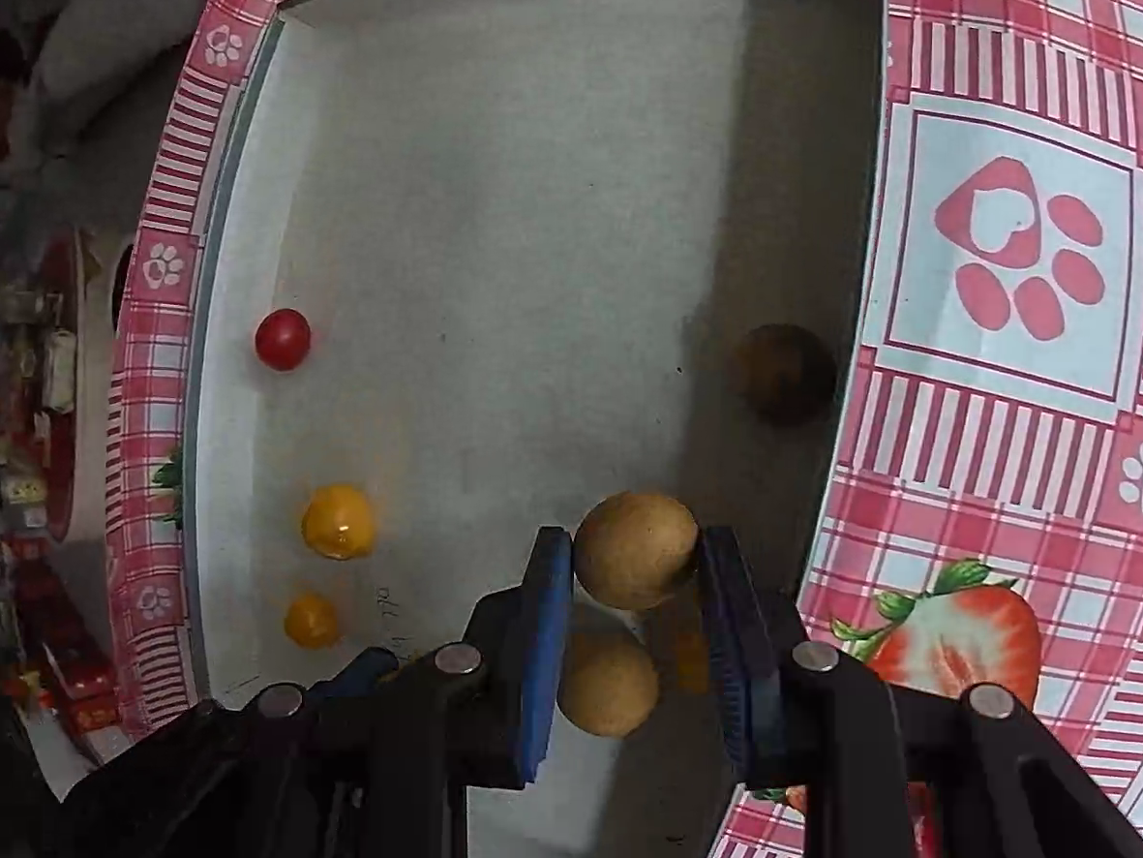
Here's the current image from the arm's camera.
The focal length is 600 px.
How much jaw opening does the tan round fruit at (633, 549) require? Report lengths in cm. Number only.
2.3
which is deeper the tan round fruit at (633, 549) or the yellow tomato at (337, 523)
yellow tomato
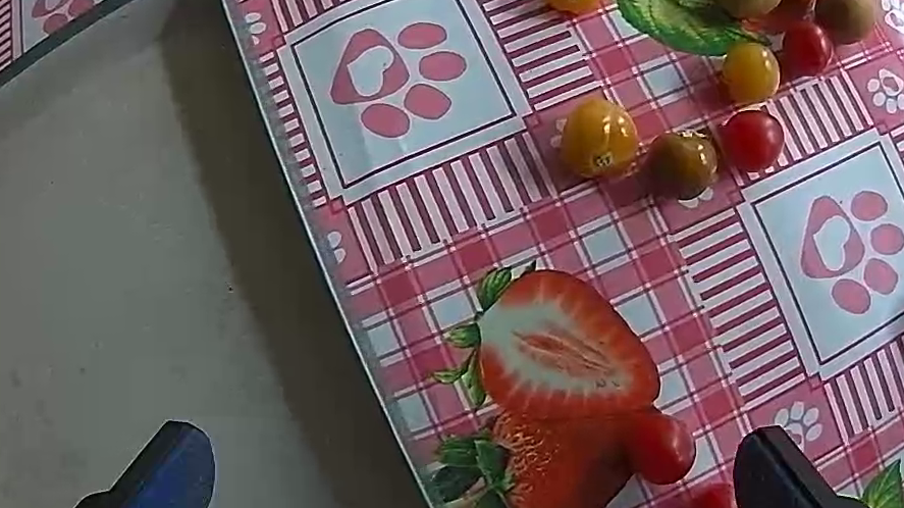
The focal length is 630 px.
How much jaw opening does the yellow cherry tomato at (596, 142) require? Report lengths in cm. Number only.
2.4
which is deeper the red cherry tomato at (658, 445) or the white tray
white tray
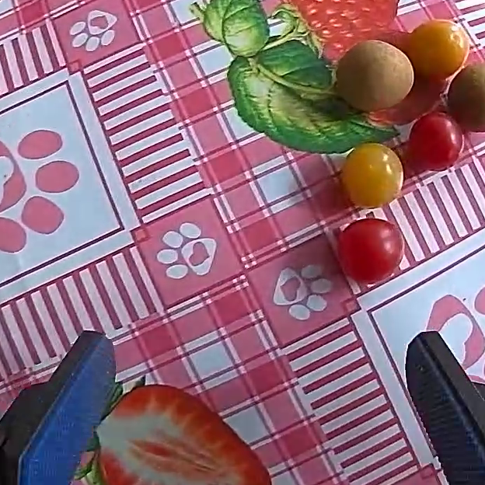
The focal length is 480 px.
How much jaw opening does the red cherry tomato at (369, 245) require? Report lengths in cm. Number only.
2.1
